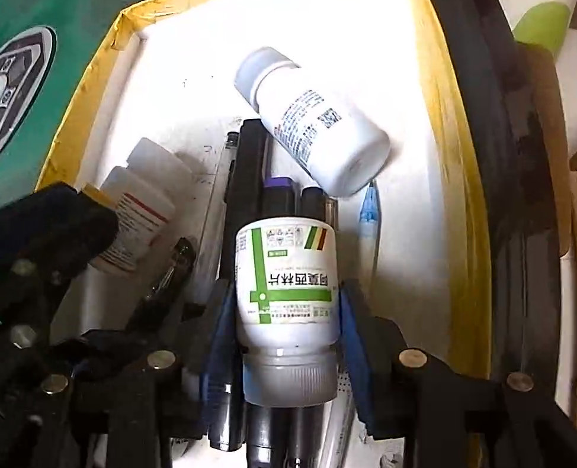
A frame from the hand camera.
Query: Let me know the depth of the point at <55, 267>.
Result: 10 cm
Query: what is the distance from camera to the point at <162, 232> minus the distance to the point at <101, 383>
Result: 9 cm
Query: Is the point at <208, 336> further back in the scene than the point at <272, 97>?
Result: no
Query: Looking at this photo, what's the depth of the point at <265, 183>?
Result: 15 cm
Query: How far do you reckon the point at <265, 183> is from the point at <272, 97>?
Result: 4 cm
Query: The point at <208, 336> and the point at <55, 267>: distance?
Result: 6 cm
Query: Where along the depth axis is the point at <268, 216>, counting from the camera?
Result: 15 cm
